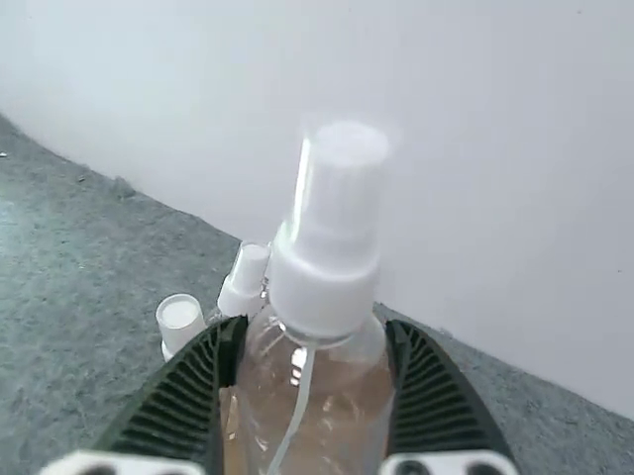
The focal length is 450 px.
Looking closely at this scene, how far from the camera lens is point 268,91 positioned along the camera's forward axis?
1.490ft

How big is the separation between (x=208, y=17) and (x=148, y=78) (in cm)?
10.7

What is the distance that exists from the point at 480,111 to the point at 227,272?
0.971ft

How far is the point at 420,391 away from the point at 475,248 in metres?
0.364

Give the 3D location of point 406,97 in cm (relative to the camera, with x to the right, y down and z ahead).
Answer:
(7.3, -12.8, 40.7)

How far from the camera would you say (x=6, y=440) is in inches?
10.74

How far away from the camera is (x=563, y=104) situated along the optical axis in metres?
0.361

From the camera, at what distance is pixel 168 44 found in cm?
47.5

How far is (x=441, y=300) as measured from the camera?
0.478m

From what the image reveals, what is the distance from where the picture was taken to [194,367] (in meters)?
0.102

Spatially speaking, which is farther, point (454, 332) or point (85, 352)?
point (454, 332)

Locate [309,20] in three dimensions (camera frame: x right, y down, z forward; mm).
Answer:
(-15, -201, 412)

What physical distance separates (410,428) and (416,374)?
1.8 centimetres

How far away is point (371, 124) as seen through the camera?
0.427m

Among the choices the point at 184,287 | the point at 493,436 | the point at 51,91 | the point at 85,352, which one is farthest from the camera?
the point at 51,91

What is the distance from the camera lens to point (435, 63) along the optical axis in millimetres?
386

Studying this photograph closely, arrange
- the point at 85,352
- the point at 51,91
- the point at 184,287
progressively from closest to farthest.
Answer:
the point at 85,352, the point at 184,287, the point at 51,91

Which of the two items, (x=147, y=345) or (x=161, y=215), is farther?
(x=161, y=215)

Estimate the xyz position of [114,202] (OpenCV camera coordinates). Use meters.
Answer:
(-0.256, -0.044, 0.543)

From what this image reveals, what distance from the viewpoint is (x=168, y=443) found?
0.268ft

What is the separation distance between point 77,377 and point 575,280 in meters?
0.423

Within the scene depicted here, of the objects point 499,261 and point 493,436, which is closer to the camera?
point 493,436

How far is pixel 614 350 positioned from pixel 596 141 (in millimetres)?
203
